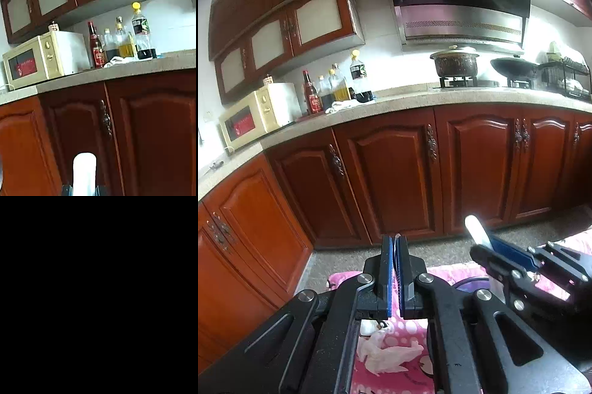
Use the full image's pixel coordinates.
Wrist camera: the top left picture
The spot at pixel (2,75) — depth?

About 56.5 inches

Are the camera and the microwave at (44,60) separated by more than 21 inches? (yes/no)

Yes

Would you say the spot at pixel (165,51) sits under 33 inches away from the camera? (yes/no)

No

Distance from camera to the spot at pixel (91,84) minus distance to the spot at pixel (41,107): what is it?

About -7.6 inches

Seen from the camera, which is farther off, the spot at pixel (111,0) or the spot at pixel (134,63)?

The spot at pixel (111,0)

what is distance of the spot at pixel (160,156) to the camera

About 28.9 inches

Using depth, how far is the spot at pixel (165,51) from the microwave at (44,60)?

About 28.4 inches

